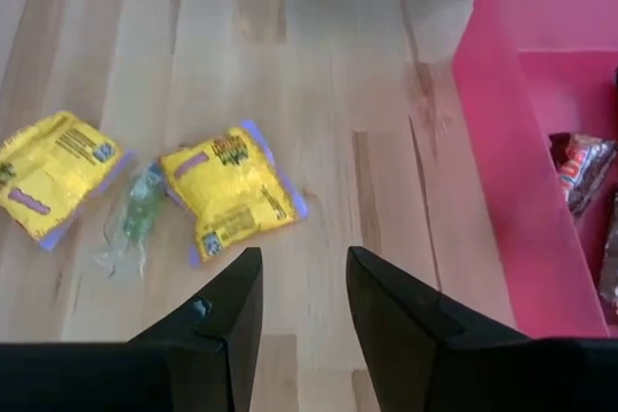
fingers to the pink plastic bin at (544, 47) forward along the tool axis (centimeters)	22
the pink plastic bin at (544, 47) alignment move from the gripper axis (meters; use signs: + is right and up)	+0.20, +0.07
